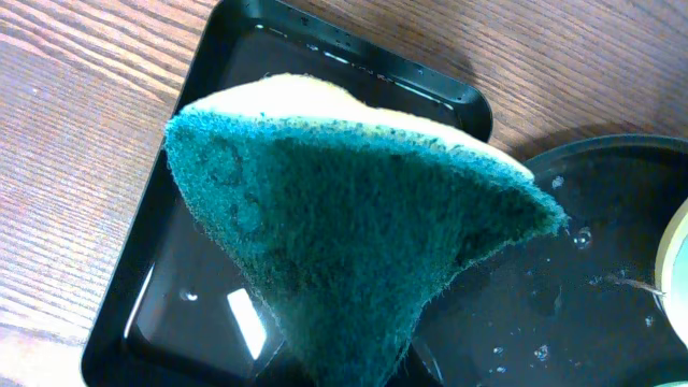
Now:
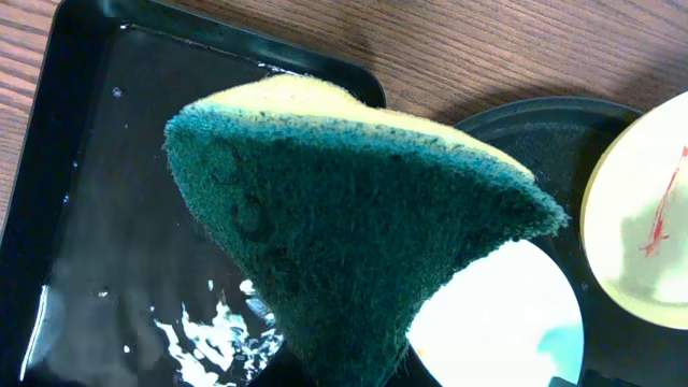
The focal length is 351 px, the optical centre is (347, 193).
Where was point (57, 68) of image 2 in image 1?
[200, 62]
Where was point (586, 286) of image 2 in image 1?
[651, 321]
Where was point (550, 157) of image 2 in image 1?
[633, 192]
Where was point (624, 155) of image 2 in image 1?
out of view
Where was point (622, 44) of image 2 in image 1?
out of view
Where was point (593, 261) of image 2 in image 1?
[667, 300]
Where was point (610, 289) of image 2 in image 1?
[681, 331]
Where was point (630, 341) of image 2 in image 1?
out of view
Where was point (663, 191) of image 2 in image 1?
out of view
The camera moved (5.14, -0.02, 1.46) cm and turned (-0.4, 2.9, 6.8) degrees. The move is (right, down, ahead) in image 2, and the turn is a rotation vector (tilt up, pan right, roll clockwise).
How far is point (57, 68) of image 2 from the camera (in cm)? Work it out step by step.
In image 1: (200, 62)
Lens distortion: small
Without the rotation = (200, 62) rotated by (0.4, -2.9, -6.8) degrees = (163, 76)
Parallax in x = 163 - 57 = 106 px
Pixels from centre = 163 - 347 = -184 px
Depth = (focal length × move right - pixels from centre × move ahead) / parallax = (351 × 5.14 - (-184) × 1.46) / 106 = (1804.14 - (-268.64)) / 106 = 2072.78 / 106 = 19.6 cm
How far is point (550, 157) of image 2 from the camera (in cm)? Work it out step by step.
In image 1: (633, 192)
Lens distortion: small
Without the rotation = (633, 192) rotated by (0.4, -2.9, -6.8) degrees = (603, 158)
Parallax in x = 603 - 550 = 53 px
Pixels from centre = 603 - 347 = 256 px
Depth = (focal length × move right - pixels from centre × move ahead) / parallax = (351 × 5.14 - 256 × 1.46) / 53 = (1804.14 - 373.76) / 53 = 1430.38 / 53 = 27.0 cm
